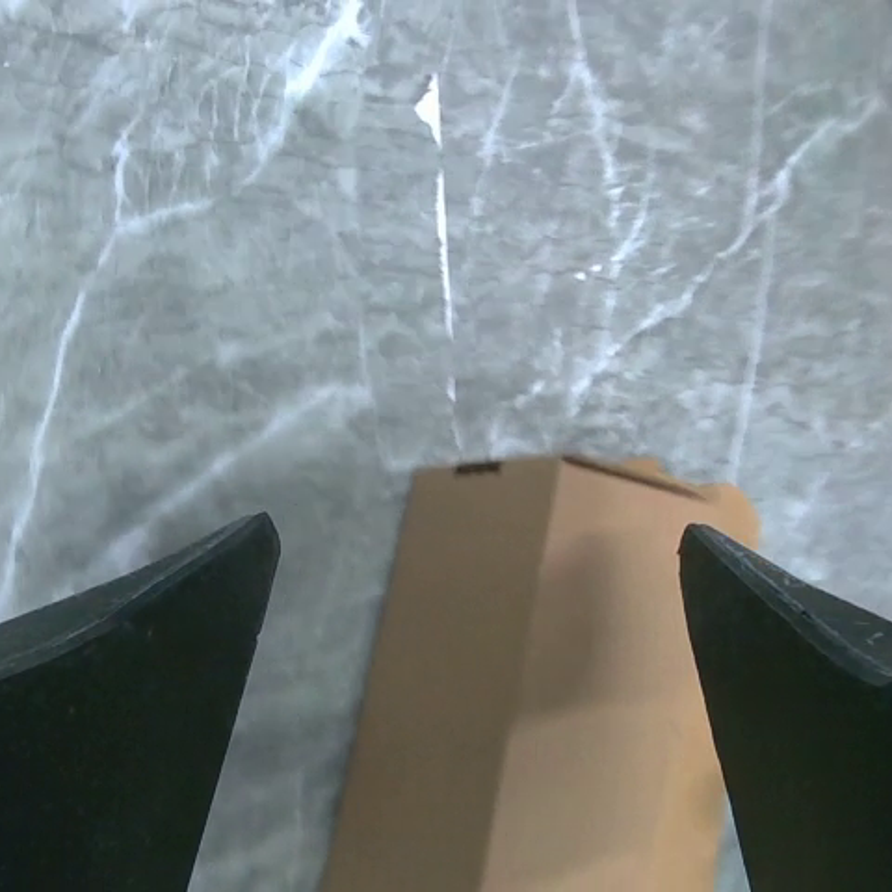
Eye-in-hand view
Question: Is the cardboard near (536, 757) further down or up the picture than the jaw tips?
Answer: Down

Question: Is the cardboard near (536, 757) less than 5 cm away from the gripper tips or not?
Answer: No

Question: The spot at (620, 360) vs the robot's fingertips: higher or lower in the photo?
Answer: Higher

